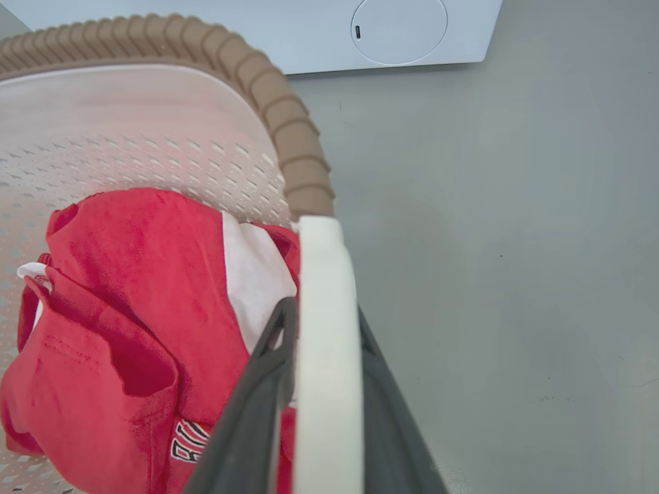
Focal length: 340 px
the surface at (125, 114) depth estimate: 0.123 metres
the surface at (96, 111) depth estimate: 0.122 metres
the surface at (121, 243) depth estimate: 0.163 metres
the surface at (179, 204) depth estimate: 0.165 metres
